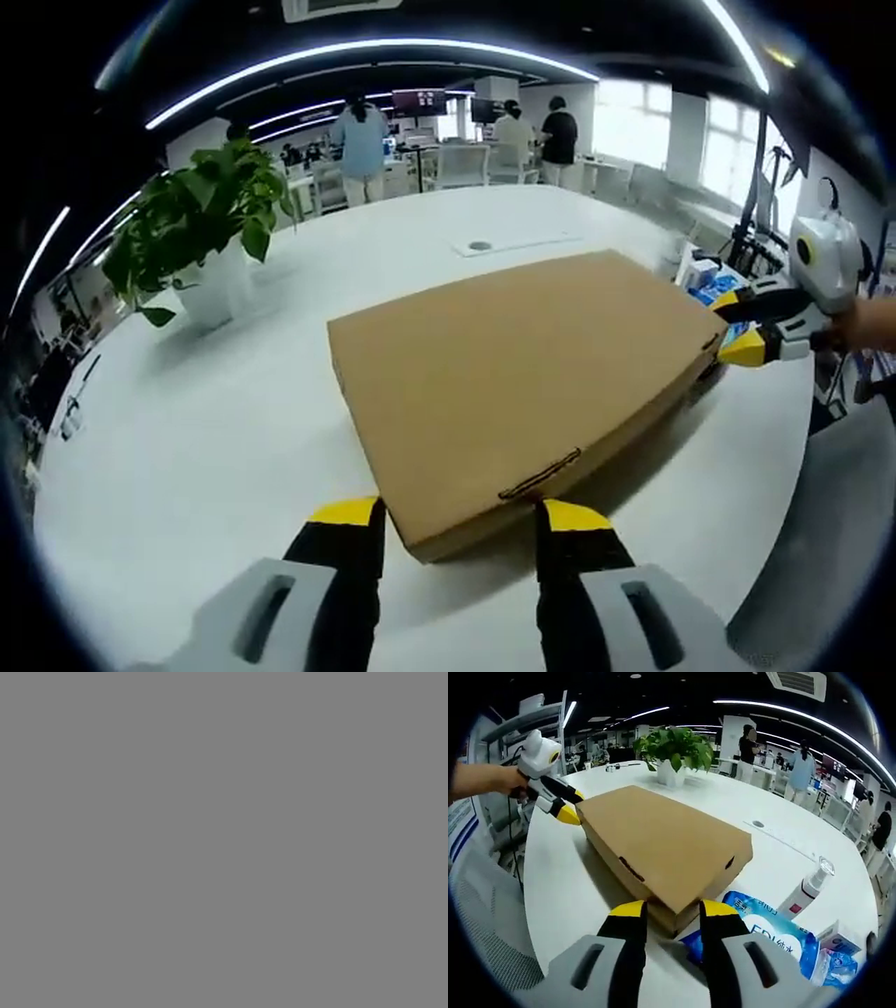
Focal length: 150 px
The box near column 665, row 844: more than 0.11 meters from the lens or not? Yes
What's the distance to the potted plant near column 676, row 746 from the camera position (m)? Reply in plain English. From the viewpoint of this photo, the potted plant near column 676, row 746 is 0.516 meters away.
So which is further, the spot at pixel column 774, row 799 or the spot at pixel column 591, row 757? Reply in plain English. Of the spot at pixel column 774, row 799 and the spot at pixel column 591, row 757, the one sitting further away is the spot at pixel column 591, row 757.
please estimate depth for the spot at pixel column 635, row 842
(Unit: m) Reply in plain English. The z-distance from the camera to the spot at pixel column 635, row 842 is 0.163 meters.
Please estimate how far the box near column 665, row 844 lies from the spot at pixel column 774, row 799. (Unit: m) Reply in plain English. As the crow flies, the box near column 665, row 844 to the spot at pixel column 774, row 799 is 0.784 meters.
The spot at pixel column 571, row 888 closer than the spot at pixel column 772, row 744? Yes
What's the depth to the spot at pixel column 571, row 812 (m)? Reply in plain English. The range from the camera to the spot at pixel column 571, row 812 is 0.213 meters.
